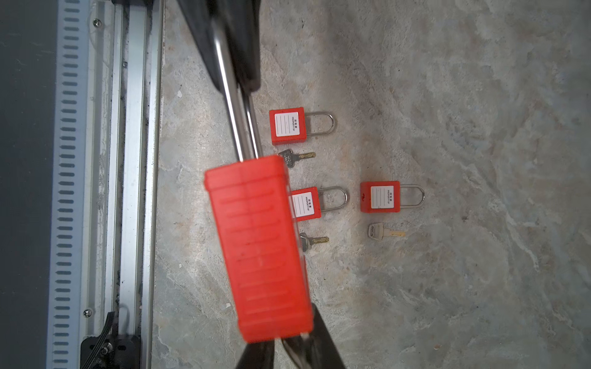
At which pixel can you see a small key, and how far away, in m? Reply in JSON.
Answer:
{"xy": [385, 234], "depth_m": 0.293}

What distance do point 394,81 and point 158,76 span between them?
32.5cm

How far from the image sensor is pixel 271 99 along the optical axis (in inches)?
11.24

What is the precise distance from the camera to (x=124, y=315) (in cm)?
28.3

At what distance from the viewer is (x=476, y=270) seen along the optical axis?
300mm

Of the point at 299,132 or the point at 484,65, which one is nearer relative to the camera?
the point at 299,132

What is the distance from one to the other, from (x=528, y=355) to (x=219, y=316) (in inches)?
17.96

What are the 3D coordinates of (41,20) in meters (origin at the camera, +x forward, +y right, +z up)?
(0.269, -0.314, 0.218)

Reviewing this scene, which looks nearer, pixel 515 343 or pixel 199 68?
pixel 199 68

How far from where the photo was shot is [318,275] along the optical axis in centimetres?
29.2

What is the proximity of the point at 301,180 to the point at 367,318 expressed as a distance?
8.11 inches

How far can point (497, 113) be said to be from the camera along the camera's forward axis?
29.7 cm

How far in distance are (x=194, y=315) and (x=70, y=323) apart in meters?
0.16

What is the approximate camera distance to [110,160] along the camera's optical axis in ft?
0.91

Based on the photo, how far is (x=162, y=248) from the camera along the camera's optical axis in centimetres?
28.5

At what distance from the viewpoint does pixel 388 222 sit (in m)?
0.29

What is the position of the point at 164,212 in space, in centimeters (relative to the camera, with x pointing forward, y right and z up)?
(28.4, -16.4, -1.7)

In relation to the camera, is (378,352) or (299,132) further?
(378,352)
